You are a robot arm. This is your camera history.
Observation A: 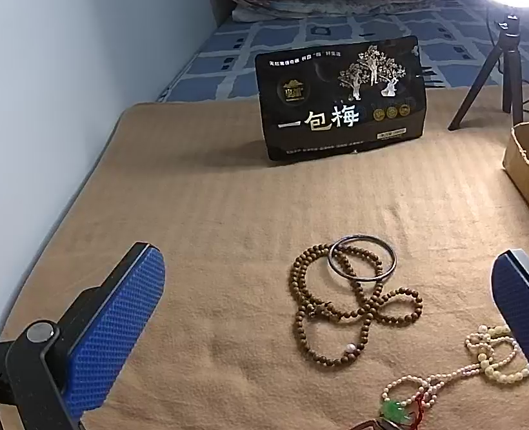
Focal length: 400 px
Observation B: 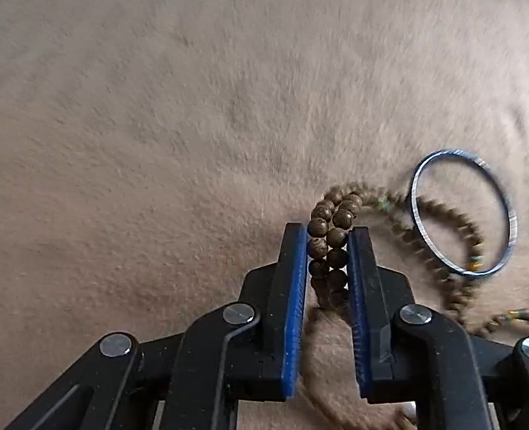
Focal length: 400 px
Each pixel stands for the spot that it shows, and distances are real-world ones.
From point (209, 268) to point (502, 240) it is 15 cm.
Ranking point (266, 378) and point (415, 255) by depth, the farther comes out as point (415, 255).
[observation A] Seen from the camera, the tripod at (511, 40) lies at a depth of 44 cm.
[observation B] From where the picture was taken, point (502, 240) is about 19 cm away.
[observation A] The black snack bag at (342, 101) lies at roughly 52 cm from the camera.
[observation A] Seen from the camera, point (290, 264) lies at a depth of 42 cm.
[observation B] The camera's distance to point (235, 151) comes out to 18 cm.
